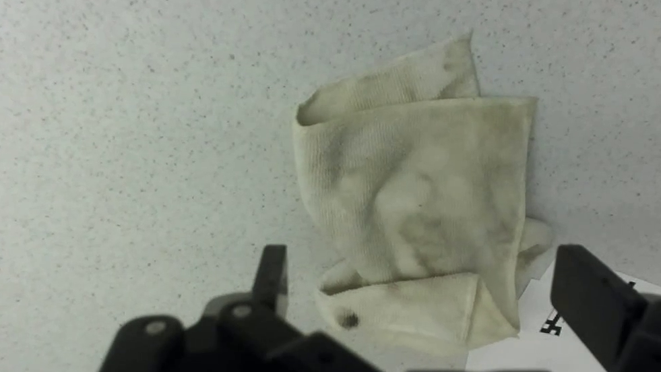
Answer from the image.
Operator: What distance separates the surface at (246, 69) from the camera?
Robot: 299 mm
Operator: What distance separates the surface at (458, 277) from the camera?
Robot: 329 mm
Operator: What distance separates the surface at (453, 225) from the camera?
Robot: 330 mm
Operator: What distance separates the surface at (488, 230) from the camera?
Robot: 333 mm
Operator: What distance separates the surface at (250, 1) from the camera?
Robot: 285 mm
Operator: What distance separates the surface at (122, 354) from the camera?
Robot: 97 mm
